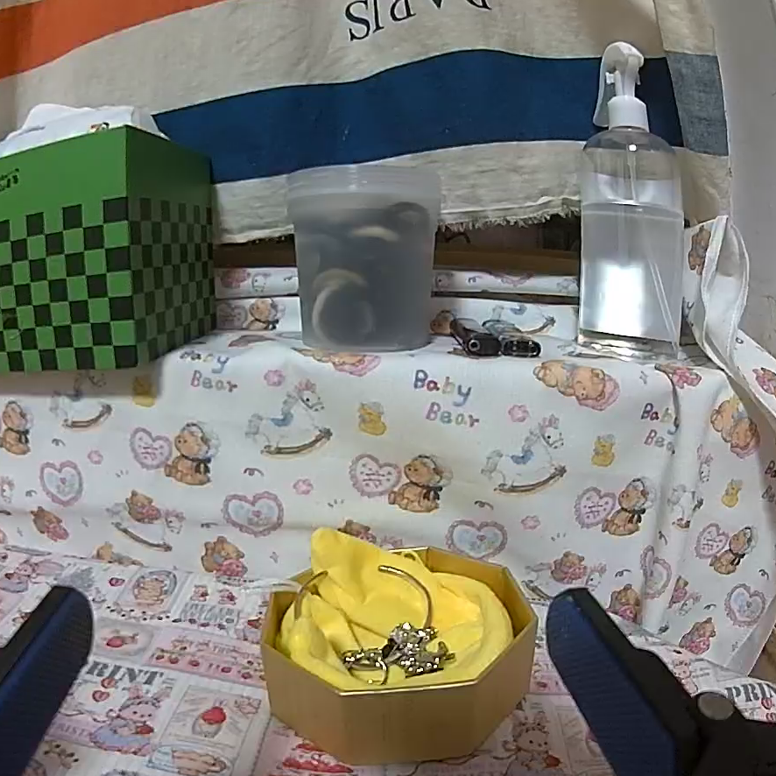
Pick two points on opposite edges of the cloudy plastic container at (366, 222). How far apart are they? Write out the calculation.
Actual span ~ 7.8 cm
Edge pixels: (296, 257), (432, 257)
Span in the image = 432 - 296 = 136 px
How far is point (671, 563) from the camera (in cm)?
25.7
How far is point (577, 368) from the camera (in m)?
0.264
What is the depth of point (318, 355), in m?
0.289
